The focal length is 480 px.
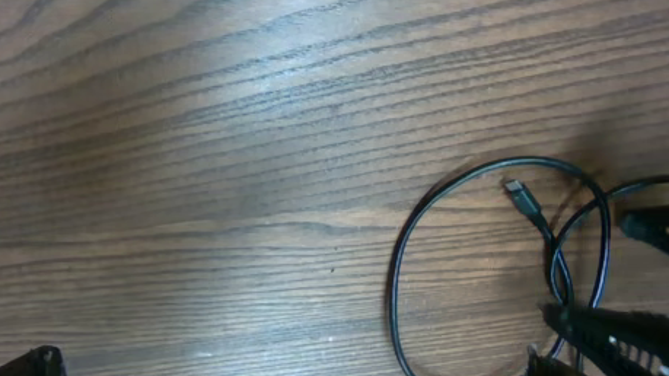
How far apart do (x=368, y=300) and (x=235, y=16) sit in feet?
0.602

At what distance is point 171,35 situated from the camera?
23.9 cm

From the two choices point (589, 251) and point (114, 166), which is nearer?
point (114, 166)

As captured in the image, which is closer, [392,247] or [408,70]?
[408,70]

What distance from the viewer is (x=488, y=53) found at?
0.284 m

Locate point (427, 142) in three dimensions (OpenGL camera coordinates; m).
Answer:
(0.055, 0.027, -0.286)

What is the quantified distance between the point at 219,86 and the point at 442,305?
19.6 cm

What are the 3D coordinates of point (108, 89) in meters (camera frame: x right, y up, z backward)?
(-0.116, 0.050, -0.237)

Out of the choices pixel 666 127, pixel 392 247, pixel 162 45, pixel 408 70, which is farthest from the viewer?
pixel 666 127

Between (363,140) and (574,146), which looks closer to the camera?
(363,140)

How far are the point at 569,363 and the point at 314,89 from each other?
273 millimetres

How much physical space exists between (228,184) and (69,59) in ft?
0.332

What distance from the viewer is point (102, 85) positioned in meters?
0.236

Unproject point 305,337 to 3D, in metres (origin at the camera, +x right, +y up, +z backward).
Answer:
(-0.019, -0.094, -0.294)

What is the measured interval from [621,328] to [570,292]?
0.097 meters

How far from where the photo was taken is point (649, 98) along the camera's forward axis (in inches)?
12.50

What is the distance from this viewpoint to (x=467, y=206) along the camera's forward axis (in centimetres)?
30.2

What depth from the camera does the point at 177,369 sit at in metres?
0.277

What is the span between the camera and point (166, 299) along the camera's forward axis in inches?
10.50

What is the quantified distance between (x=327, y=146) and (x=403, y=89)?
0.177ft

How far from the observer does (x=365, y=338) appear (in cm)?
30.5

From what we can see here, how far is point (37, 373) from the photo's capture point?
0.262 ft

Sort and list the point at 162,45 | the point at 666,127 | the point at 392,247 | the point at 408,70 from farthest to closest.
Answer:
the point at 666,127 > the point at 392,247 > the point at 408,70 > the point at 162,45
